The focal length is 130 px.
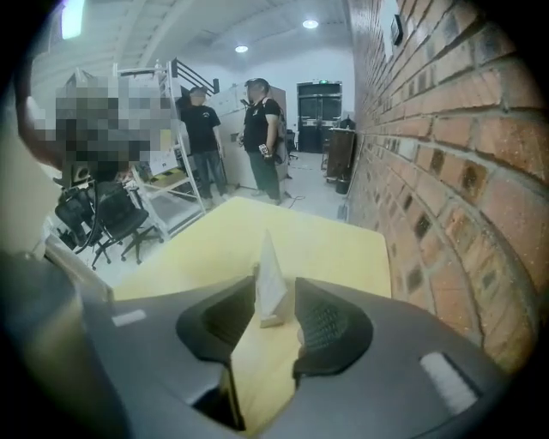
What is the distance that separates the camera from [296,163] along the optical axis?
12.124ft

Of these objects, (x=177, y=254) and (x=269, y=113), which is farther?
(x=269, y=113)

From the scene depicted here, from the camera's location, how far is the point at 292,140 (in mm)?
4411

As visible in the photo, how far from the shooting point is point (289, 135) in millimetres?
4221

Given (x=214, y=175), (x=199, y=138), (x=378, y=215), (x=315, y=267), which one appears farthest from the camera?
(x=214, y=175)

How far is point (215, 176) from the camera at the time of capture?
1.968 metres

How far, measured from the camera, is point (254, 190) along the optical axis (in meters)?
2.269

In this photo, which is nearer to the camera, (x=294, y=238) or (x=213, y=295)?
(x=213, y=295)

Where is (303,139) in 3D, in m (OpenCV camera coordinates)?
(1.171, -3.099, 4.856)

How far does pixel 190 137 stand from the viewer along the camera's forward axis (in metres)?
1.477

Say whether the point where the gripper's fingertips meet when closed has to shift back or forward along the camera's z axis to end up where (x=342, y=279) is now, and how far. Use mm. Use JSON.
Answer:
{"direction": "forward", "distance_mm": 140}

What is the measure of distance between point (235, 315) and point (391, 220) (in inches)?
17.43

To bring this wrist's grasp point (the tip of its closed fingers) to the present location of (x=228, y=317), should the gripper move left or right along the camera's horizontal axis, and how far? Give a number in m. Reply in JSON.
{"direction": "left", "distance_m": 0.024}

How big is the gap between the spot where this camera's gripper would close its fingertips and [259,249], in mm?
229

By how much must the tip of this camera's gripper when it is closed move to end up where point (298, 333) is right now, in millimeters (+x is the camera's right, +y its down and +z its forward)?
(46, 146, 63)

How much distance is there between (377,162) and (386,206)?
1.103 ft

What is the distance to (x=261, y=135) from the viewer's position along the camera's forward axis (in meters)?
1.328

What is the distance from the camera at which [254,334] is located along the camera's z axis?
0.172 metres

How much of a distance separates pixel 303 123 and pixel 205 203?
482.5 centimetres

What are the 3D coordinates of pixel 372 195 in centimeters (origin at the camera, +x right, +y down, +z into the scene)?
(50.2, -10.0, 57.1)

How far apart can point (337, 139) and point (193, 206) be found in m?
2.525

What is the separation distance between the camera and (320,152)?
4.748m

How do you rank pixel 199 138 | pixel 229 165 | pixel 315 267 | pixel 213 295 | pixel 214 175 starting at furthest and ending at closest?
pixel 229 165 → pixel 214 175 → pixel 199 138 → pixel 315 267 → pixel 213 295

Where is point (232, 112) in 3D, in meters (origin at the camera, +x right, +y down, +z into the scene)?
(-0.656, -1.598, 1.681)

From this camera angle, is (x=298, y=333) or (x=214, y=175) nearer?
(x=298, y=333)

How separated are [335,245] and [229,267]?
27.6cm

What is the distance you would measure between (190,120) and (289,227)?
194.6 centimetres
